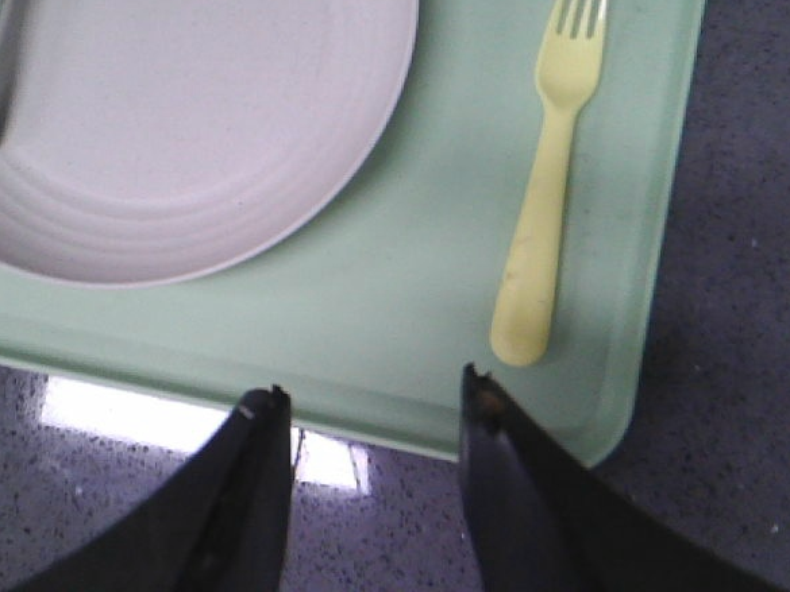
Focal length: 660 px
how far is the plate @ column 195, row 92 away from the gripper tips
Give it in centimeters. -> 21cm.
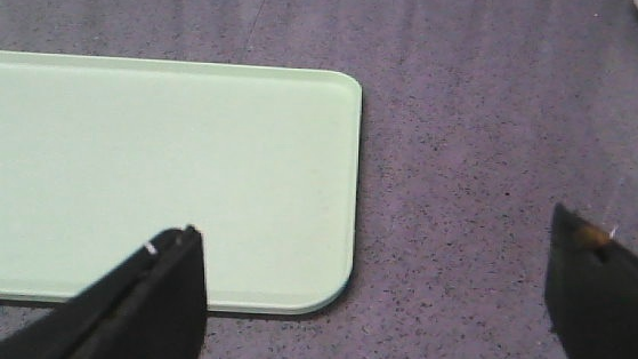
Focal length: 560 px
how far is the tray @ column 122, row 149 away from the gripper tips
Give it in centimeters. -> 37cm.
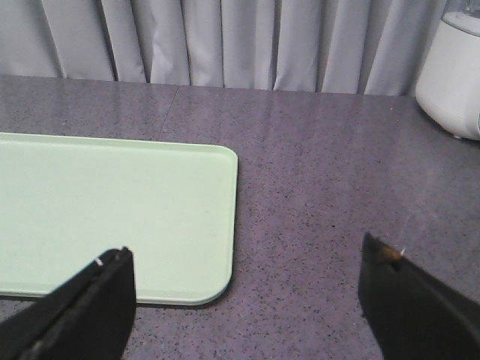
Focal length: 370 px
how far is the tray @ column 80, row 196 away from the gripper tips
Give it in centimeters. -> 37cm.
